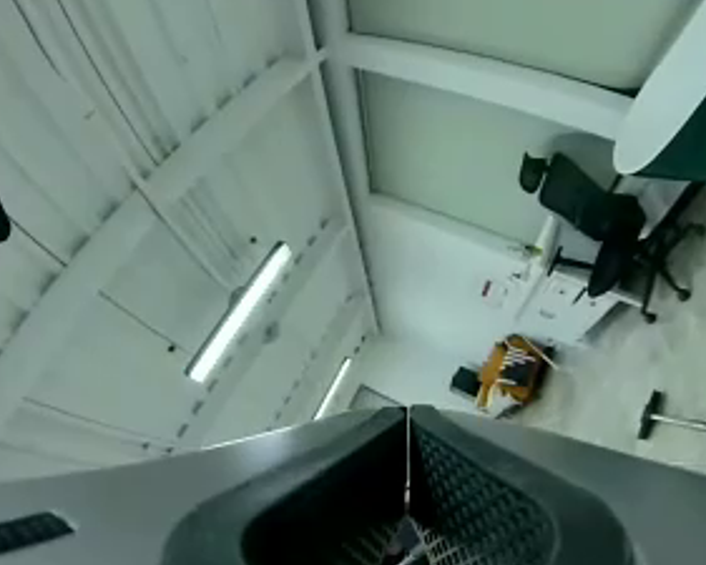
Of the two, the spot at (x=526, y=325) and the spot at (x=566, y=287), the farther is the spot at (x=526, y=325).
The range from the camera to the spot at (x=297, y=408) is 5.17 meters.
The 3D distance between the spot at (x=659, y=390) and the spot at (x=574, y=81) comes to 1.82 meters.
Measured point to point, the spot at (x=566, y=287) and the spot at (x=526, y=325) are 0.84 meters apart.
